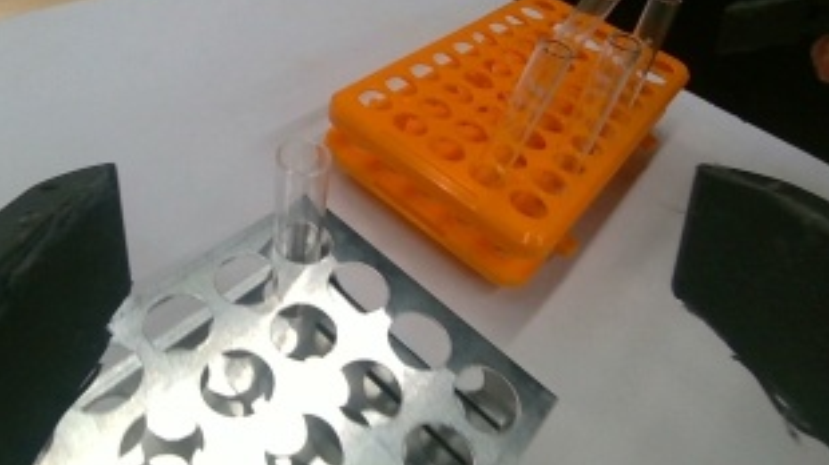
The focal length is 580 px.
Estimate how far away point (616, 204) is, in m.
0.345
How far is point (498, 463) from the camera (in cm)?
14.4
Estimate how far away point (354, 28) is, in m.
0.432
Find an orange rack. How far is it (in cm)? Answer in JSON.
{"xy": [415, 116], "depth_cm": 28.7}
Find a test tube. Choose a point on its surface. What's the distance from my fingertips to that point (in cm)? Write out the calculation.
Where the fingertips would meet: pixel (392, 209), depth ≈ 11.2 cm
Test tube: pixel (303, 156), depth ≈ 15.8 cm
Forward = object depth - fingertip depth = 15.8 - 11.2 = 4.6 cm
Right of the fingertips ≈ -2.0 cm
Down from the fingertips ≈ -1.2 cm
Distance = √(forward² + right² + down²) = √(4.6² + (-2.0)² + (-1.2)²) = 5.2 cm
